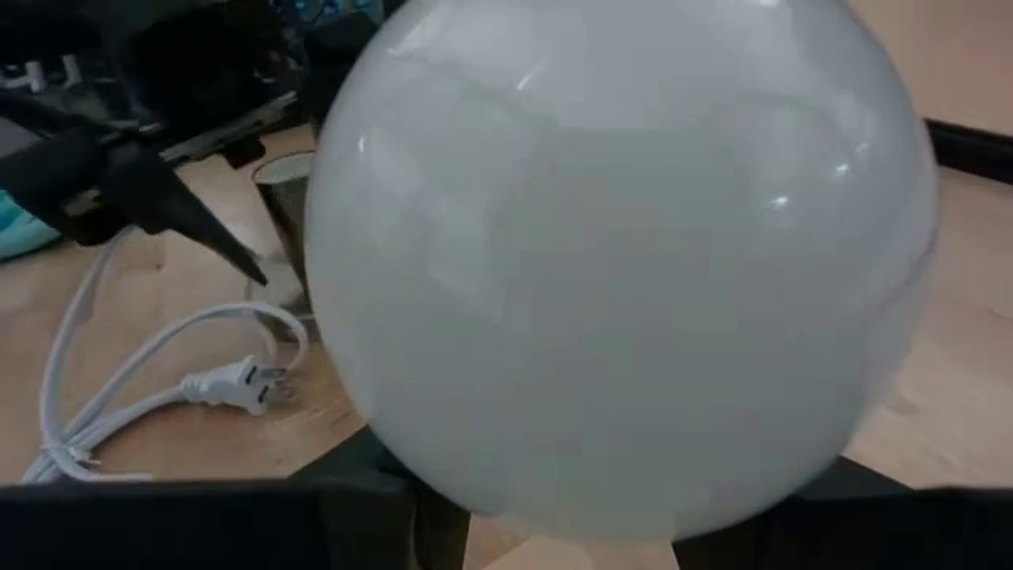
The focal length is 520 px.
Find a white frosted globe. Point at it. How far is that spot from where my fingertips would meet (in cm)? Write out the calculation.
Where the fingertips would meet: pixel (562, 379), depth ~ 10.9 cm
White frosted globe: pixel (621, 211), depth ~ 5.0 cm
Forward = object depth - fingertip depth = 5.0 - 10.9 = -5.9 cm
Right of the fingertips ~ 0.0 cm
Down from the fingertips ~ -2.6 cm
Distance = sqrt(forward**2 + right**2 + down**2) = sqrt((-5.9)**2 + 0.0**2 + (-2.6)**2) = 6.4 cm
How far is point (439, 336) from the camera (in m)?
0.06
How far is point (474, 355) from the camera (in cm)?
5.5
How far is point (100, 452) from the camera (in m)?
0.23
